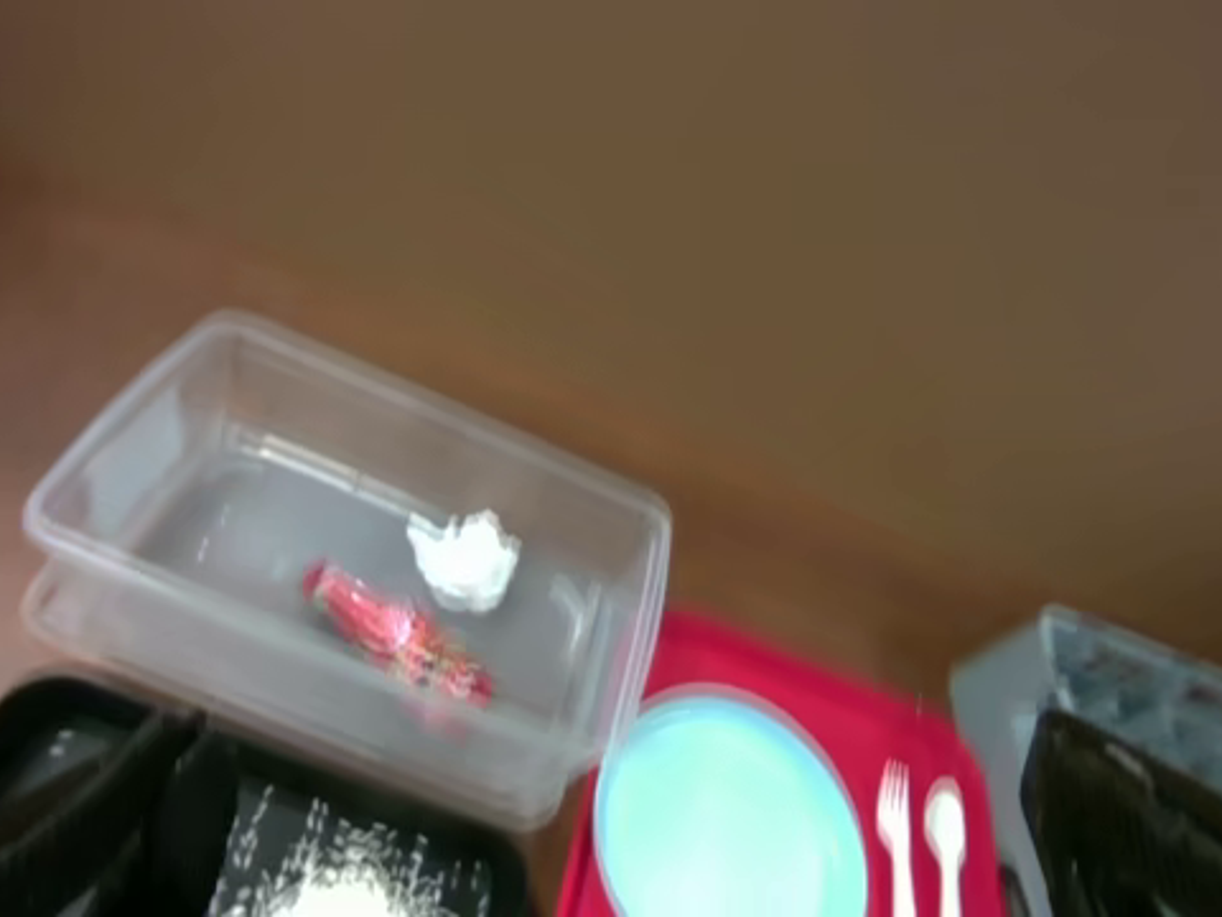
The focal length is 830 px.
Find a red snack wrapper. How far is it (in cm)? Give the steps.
Position in the image: (411, 648)
Edges: (308, 570), (488, 699)
Apparent span = sqrt((488 - 308)^2 + (699 - 570)^2) = 221 px
Actual span ≈ 13.7 cm
Depth = focal length * actual span / apparent span = 830 * 13.7 / 221 = 51.5 cm
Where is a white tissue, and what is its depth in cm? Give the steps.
Position in the image: (467, 556)
Edges: (418, 566), (517, 559)
Apparent span = sqrt((517 - 418)^2 + (566 - 559)^2) = 99 px
Actual span ≈ 6.2 cm
Depth = focal length * actual span / apparent span = 830 * 6.2 / 99 = 52.0 cm
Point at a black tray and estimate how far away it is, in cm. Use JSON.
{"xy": [59, 722], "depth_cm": 41.3}
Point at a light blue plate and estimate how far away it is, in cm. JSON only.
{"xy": [726, 831], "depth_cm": 51.5}
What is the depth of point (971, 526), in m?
0.788
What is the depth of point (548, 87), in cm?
57.1
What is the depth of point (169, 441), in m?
0.499
